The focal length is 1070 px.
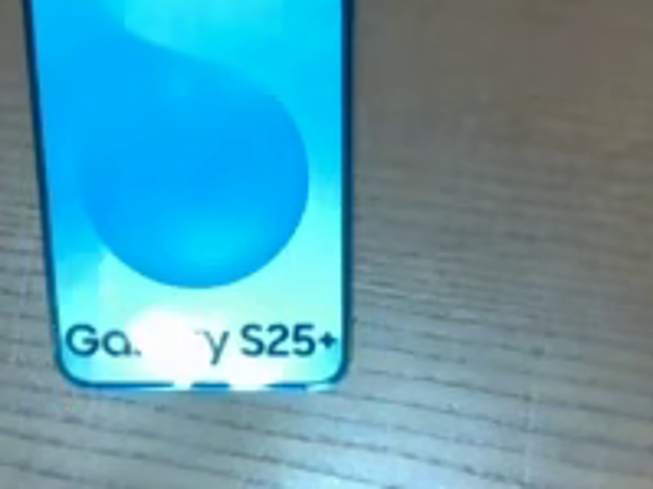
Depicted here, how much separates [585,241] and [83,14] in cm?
13.3

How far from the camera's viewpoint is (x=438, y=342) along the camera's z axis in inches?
10.90

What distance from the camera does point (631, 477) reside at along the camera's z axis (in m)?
0.29

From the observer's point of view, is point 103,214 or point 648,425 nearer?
point 103,214

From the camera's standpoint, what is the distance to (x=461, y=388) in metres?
0.28

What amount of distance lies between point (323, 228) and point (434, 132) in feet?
0.12

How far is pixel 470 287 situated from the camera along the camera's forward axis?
0.27 meters

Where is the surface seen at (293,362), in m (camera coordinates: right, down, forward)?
(-0.009, 0.030, 0.267)

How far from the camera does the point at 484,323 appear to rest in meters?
0.28

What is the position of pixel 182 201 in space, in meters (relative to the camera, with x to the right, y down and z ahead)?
(-0.035, -0.010, 0.255)

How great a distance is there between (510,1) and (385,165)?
0.05 metres

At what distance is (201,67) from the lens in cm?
24.6

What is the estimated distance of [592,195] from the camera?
0.27 m

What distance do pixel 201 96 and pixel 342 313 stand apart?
0.207 ft

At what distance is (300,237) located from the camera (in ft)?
0.85

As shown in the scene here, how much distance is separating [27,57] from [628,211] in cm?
15.1

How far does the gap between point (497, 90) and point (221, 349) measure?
0.09m

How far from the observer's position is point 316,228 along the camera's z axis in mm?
258

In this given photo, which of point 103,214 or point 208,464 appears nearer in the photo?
point 103,214

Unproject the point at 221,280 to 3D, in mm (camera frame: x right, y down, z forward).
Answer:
(-26, 9, 261)
